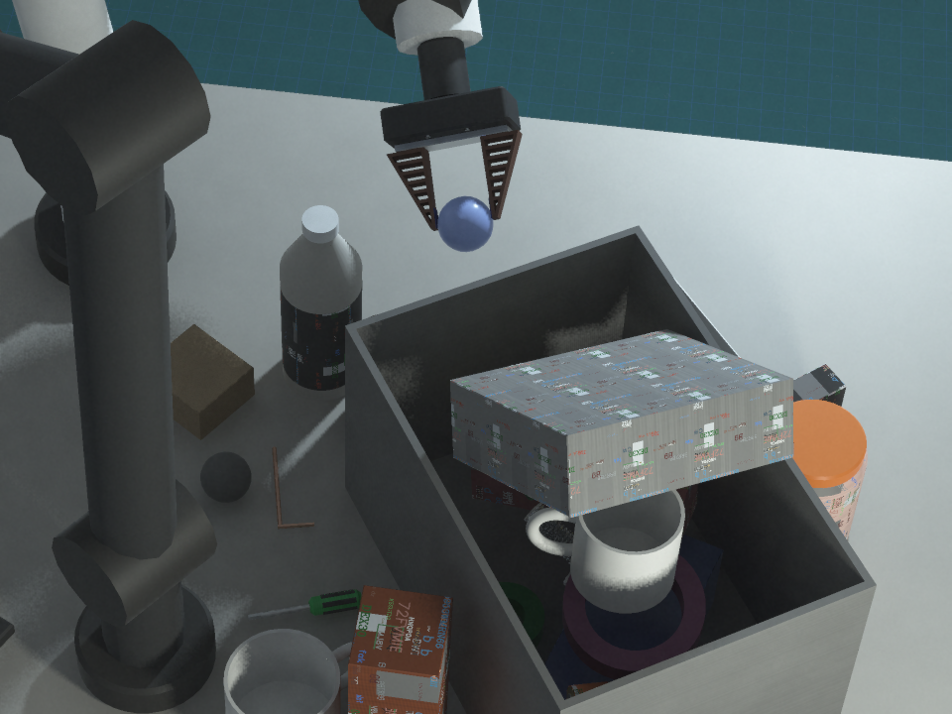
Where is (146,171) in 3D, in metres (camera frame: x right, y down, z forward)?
(-0.202, -0.114, 1.656)

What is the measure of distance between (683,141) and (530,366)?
54.2 centimetres

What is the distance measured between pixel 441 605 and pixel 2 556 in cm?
43.1

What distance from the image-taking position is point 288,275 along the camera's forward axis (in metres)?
2.247

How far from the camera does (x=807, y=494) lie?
6.692 feet

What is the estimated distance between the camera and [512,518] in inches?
89.75

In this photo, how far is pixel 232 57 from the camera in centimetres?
382.7

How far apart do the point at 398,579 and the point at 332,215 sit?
0.304 metres

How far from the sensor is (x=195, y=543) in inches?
80.60

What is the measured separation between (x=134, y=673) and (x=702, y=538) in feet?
1.606

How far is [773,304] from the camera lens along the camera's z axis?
2.437 meters

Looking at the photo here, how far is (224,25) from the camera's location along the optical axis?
3865mm

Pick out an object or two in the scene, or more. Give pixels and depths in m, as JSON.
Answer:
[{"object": "ball", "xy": [225, 477], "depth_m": 2.251}, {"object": "box", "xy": [621, 420], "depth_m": 1.952}]

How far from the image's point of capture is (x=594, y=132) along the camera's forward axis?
8.393ft

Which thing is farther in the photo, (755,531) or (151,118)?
(755,531)

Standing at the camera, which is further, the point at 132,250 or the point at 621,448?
the point at 621,448

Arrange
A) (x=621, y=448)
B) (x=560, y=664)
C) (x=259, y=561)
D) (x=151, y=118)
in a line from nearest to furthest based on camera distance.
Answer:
(x=151, y=118) → (x=621, y=448) → (x=560, y=664) → (x=259, y=561)

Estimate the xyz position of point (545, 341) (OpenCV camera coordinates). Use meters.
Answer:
(0.058, -0.013, 2.253)
